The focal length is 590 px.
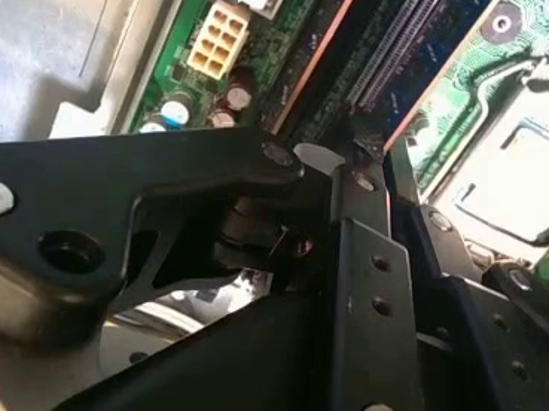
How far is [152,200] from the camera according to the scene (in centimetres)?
8.7

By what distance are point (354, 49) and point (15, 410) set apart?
0.123 m

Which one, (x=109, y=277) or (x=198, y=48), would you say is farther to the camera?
(x=198, y=48)

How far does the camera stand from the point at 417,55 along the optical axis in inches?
6.12

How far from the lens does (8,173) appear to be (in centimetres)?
7.8

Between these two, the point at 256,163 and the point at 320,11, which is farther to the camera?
the point at 320,11

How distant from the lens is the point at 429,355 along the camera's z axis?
8.7 centimetres

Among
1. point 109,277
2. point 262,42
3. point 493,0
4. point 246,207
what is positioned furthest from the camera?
point 262,42

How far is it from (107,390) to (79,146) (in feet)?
0.128

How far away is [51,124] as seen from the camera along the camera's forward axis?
206mm

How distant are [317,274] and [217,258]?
0.84 inches

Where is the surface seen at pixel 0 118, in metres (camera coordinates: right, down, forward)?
(-0.091, -0.029, 0.207)

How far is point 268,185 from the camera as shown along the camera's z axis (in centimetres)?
10.7

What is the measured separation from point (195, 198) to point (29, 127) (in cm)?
13.5

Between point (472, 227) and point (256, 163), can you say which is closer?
point (256, 163)

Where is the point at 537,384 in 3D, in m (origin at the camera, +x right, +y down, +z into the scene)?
(0.037, 0.025, 0.079)

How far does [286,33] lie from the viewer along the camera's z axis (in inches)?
6.33

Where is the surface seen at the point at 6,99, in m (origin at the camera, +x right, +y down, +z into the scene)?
(-0.087, -0.035, 0.203)

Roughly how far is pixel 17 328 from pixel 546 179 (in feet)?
0.525

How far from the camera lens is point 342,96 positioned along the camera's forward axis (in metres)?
0.165

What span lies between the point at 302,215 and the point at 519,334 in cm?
4.5

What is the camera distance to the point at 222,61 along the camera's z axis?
0.159 m

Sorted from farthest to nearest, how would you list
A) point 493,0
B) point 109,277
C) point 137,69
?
point 137,69 → point 493,0 → point 109,277
